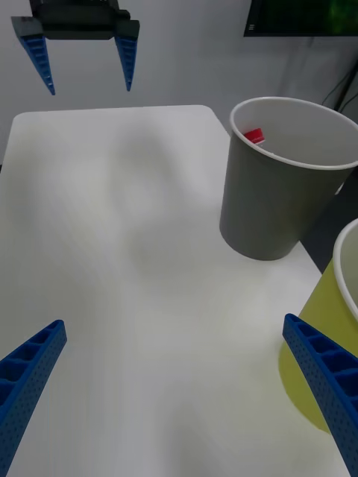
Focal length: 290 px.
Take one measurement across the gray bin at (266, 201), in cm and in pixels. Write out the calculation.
Physical span ≈ 27.7 cm
Opposite edges: (282, 256), (298, 100)
Apparent span = √((298 - 282)² + (256 - 100)²) = 157 px
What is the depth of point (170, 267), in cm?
53.0
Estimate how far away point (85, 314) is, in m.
0.456
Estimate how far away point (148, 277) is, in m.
0.512
